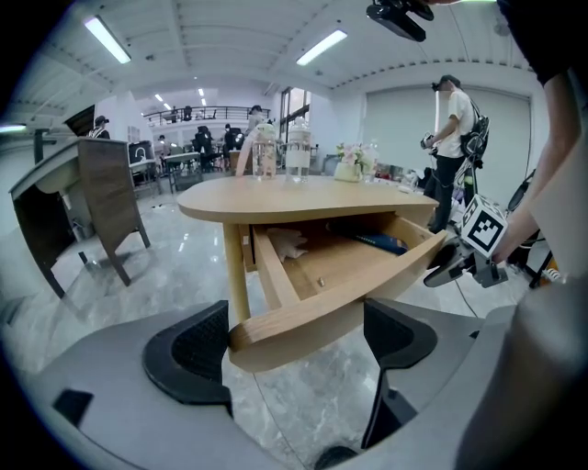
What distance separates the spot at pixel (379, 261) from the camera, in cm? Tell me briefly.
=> The estimated depth of the spot at pixel (379, 261) from the camera is 18.6 centimeters.
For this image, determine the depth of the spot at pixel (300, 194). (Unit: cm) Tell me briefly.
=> From where the picture was taken, the spot at pixel (300, 194) is about 26.1 centimeters away.
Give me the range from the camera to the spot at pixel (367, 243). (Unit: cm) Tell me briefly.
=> Along the camera's viewing axis, the spot at pixel (367, 243) is 30.4 centimeters out.
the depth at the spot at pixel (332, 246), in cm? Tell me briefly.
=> From the viewpoint of this photo, the spot at pixel (332, 246) is 29.2 centimeters away.
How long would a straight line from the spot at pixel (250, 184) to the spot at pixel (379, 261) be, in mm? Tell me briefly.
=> The spot at pixel (250, 184) and the spot at pixel (379, 261) are 343 millimeters apart.
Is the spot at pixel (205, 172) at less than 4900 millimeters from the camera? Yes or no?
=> Yes
